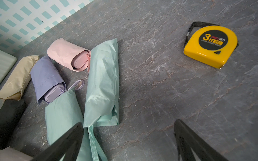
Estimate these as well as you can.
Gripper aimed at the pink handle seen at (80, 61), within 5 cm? no
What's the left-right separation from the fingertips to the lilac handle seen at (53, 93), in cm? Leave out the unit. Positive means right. -19.9
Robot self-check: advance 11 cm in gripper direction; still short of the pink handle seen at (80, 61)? yes
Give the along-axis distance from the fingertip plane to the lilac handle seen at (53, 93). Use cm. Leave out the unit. 13.5
